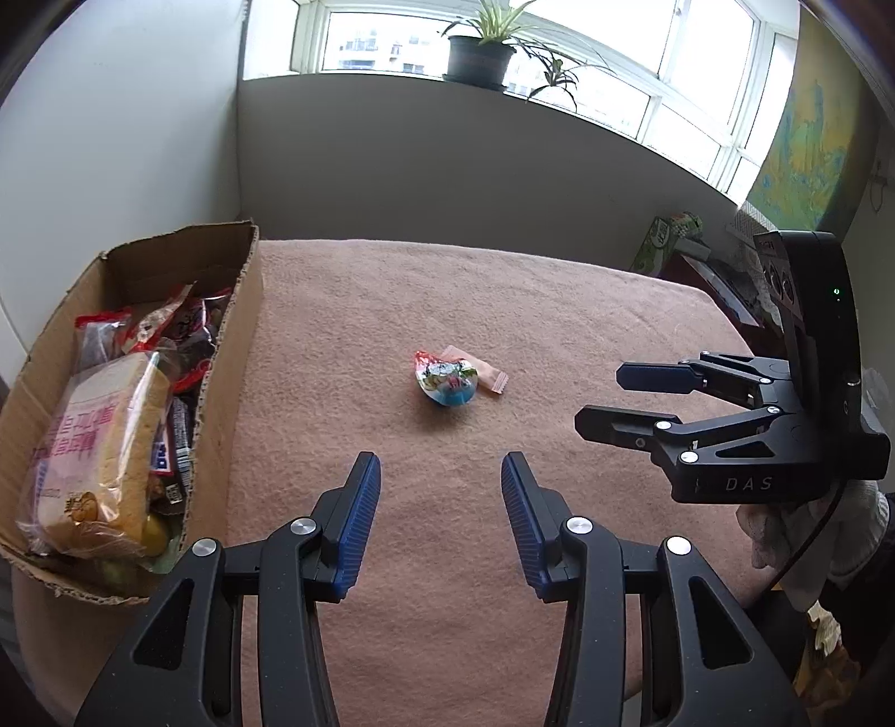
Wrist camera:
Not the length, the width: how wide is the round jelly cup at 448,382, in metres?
About 0.039 m

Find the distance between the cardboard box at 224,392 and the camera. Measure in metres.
About 0.147 m

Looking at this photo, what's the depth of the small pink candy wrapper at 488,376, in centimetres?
About 23.3 cm

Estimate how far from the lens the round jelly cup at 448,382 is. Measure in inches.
About 8.1 in

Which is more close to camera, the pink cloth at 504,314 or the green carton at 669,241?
The pink cloth

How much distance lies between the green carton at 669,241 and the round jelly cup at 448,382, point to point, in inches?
About 36.8 in

